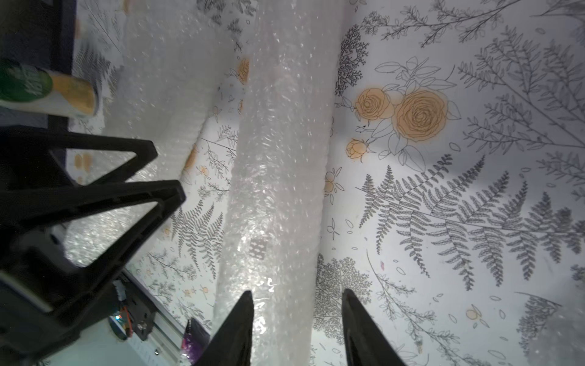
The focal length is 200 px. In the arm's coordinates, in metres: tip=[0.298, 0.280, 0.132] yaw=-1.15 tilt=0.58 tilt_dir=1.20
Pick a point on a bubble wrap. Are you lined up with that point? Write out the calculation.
Bubble wrap: at (260, 233)
Where the gripper would land: (346, 231)
Error right in the picture ≈ -0.044 m
Error up in the picture ≈ 0.015 m
Picture right, in the arm's axes = (cos(yaw), sin(yaw)) = (cos(-1.15), sin(-1.15)) = (0.408, -0.913)
Picture up, in the arm's axes = (-sin(yaw), cos(yaw)) = (0.913, 0.408)
Move = error right · picture right + error up · picture up = -0.044 · (0.408, -0.913) + 0.015 · (0.913, 0.408) = (-0.004, 0.046) m
Target = tip + move = (0.298, 0.280) + (-0.004, 0.046) = (0.294, 0.326) m
Length of the move = √((-0.004)² + 0.046²) = 0.046 m
Lined up (within 0.02 m)? 0.046 ≥ 0.02, so no
